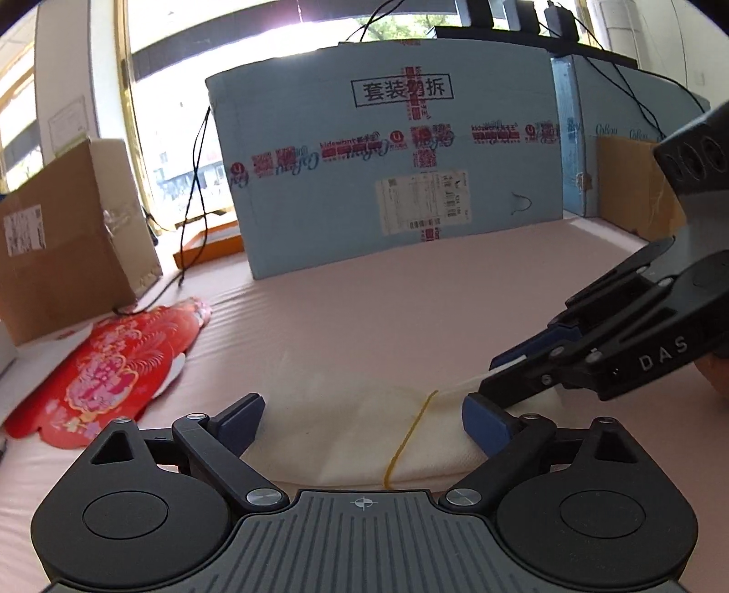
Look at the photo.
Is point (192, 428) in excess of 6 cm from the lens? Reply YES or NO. YES
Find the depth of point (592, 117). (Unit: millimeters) 387 mm
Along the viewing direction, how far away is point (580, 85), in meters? 0.362 m
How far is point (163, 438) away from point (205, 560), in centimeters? 5.6 cm
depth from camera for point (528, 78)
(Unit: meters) 0.357 m
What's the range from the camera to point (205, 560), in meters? 0.040 m
